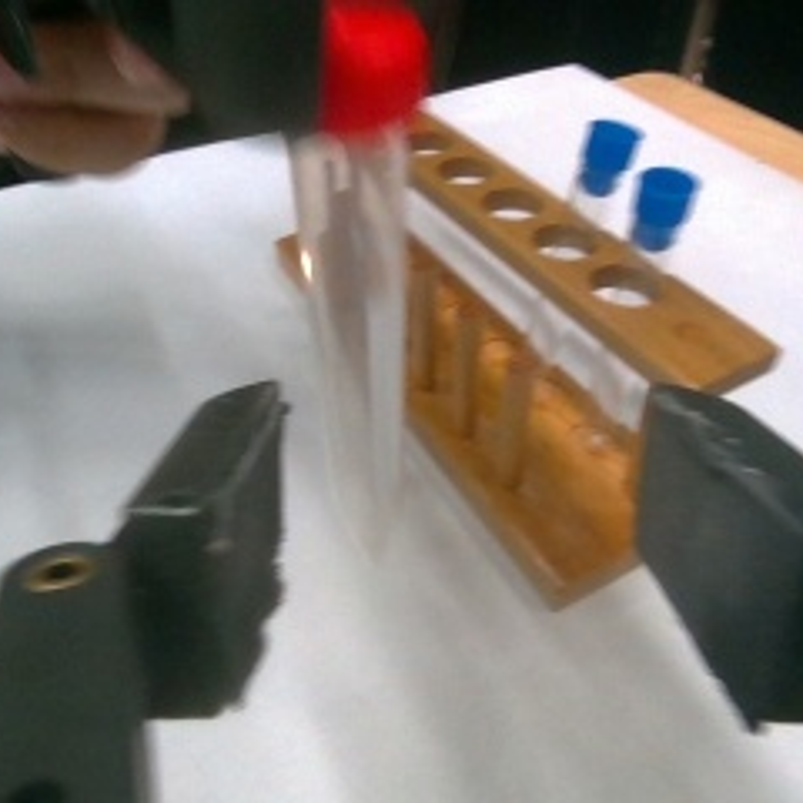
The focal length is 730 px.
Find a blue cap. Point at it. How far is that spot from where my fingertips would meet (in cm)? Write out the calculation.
Where the fingertips would meet: at (447, 456), depth ≈ 11.2 cm
Blue cap: at (670, 185), depth ≈ 20.0 cm
Ahead = object depth - fingertip depth = 20.0 - 11.2 = 8.8 cm
Right of the fingertips ≈ 6.9 cm
Down from the fingertips ≈ -6.8 cm
Total distance = sqrt(ahead^2 + right^2 + down^2) = sqrt(8.8^2 + 6.9^2 + (-6.8)^2) = 13.1 cm
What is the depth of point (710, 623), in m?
0.085
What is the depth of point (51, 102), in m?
0.162
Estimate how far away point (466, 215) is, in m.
0.265
